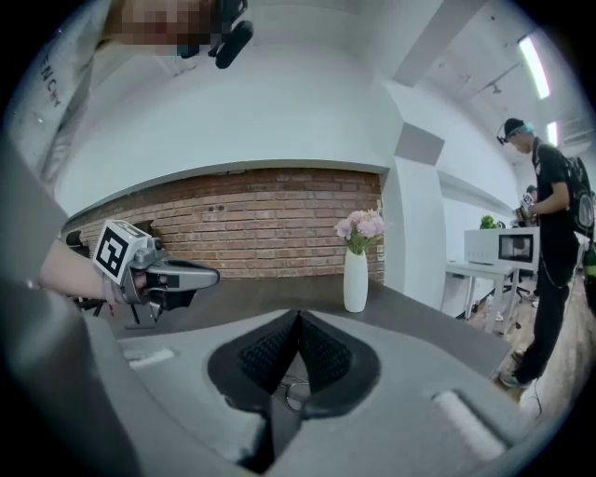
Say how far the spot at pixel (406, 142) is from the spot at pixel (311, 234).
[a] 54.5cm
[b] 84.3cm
[b]

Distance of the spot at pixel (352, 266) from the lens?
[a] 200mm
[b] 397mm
[b]

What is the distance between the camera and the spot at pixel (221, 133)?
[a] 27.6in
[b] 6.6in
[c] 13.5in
[a]

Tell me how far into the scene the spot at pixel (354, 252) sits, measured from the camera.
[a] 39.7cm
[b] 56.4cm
[a]

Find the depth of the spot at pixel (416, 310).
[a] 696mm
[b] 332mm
[b]

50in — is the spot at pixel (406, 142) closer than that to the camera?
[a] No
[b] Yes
[b]

